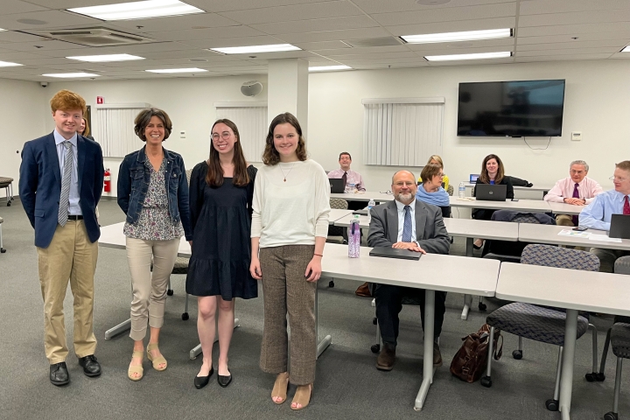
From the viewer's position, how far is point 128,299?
14.9 ft

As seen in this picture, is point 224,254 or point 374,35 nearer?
point 224,254

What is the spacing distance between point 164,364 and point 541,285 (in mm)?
2304

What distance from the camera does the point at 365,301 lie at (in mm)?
4586

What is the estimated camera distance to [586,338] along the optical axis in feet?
12.1

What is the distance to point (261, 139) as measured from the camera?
9859 millimetres

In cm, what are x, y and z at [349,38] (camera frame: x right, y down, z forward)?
(42, -207, 595)

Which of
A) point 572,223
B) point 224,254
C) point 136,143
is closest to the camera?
point 224,254

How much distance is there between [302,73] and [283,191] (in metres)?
5.48

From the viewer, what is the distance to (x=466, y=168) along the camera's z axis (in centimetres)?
842

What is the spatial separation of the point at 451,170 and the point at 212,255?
255 inches

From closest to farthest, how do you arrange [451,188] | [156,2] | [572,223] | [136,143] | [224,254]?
[224,254] → [156,2] → [572,223] → [451,188] → [136,143]

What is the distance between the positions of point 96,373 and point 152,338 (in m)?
0.38

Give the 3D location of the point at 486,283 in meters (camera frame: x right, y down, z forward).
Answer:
(0.90, 0.38, 2.59)

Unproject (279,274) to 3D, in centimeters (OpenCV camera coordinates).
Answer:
(-19, 35, 267)

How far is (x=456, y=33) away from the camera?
5.73 meters

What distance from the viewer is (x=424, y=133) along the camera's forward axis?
8570mm

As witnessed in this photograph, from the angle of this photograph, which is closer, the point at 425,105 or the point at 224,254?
the point at 224,254

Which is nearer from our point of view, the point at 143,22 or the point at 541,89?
the point at 143,22

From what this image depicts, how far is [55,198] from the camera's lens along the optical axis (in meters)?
2.81

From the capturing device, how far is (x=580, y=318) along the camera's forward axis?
2826 millimetres

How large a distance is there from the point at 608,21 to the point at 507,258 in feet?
8.87

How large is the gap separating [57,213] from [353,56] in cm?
548
